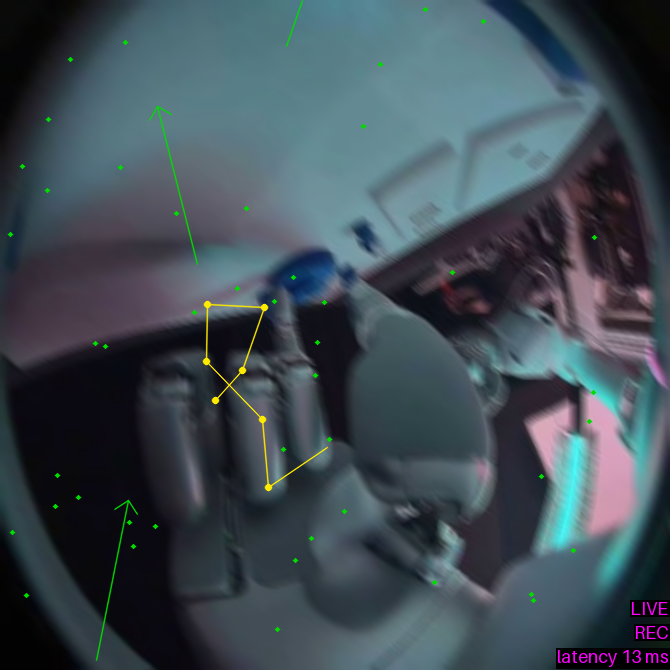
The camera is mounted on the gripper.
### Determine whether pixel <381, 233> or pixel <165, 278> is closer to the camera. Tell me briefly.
Pixel <165, 278>, I think.

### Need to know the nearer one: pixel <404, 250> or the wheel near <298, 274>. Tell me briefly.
It looks like the wheel near <298, 274> is nearer.

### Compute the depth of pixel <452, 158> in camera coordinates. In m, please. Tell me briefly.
It's 0.073m away.

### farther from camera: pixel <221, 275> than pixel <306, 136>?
Yes

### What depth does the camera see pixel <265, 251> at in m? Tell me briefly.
Somewhere near 0.113m.

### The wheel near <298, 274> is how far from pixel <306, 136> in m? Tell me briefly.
The distance is about 0.092m.

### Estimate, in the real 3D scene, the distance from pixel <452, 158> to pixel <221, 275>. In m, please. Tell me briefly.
0.153m or so.

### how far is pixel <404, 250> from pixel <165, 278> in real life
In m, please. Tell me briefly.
Just about 0.264m.

